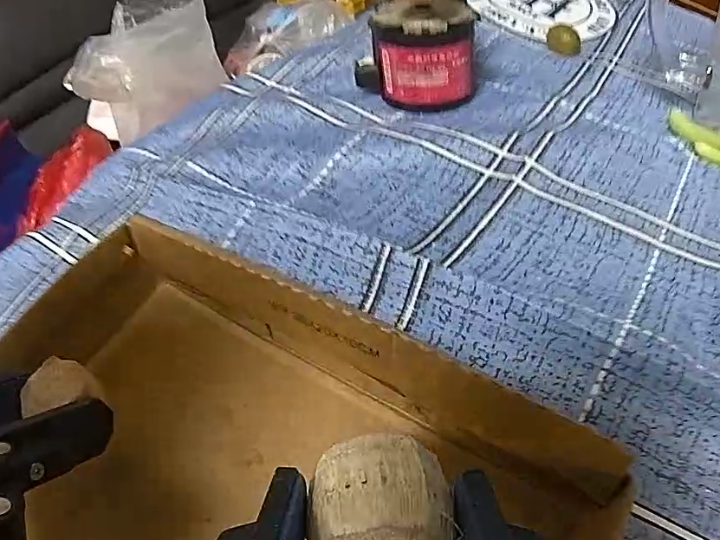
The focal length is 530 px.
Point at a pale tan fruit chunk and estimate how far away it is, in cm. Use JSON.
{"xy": [380, 510], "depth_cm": 10.5}
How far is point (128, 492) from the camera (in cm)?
16.6
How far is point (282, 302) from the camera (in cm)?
16.8
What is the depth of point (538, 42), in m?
0.322
